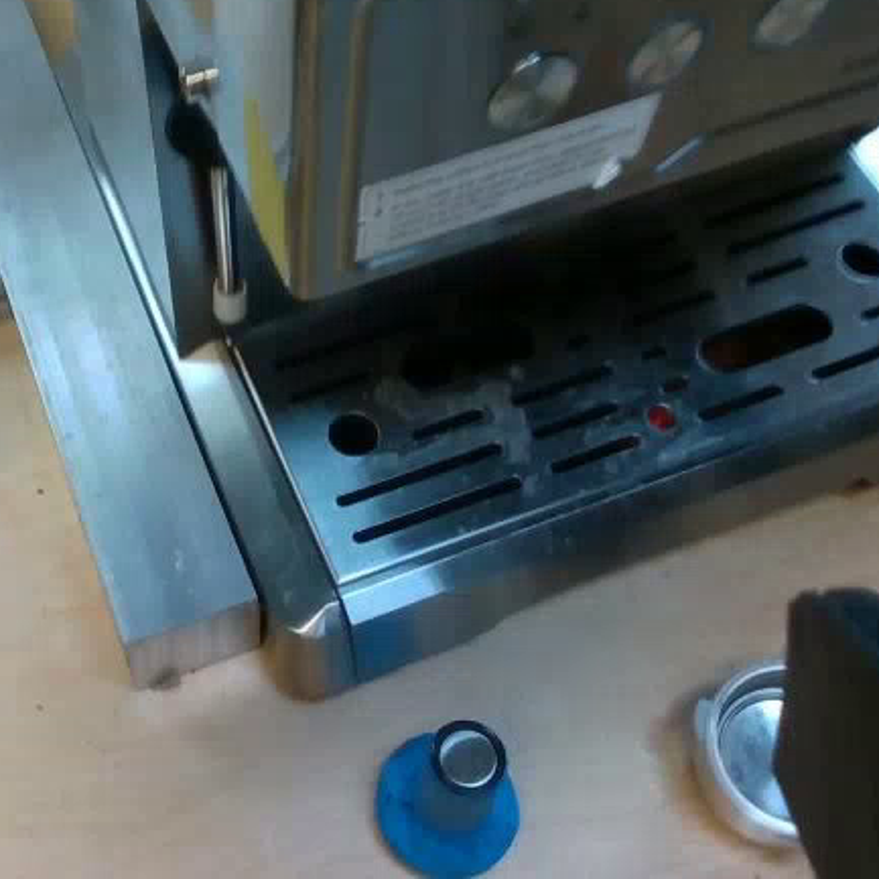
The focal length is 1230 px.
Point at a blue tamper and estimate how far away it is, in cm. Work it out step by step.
Pixel: (449, 796)
Opposite edges: (374, 799), (518, 799)
Apparent size = 518 − 374 = 144 px
Physical size ≈ 5.0 cm
Distance from the camera = focal length × physical size ÷ apparent size = 1230 × 5.0 ÷ 144 = 42.7 cm
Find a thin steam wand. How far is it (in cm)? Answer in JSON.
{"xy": [224, 232], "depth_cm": 41.9}
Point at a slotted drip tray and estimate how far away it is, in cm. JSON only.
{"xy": [549, 453], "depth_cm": 45.7}
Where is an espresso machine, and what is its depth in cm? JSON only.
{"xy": [569, 88], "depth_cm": 25.1}
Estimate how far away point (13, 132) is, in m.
0.55
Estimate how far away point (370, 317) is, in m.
0.49
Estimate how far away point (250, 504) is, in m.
0.45
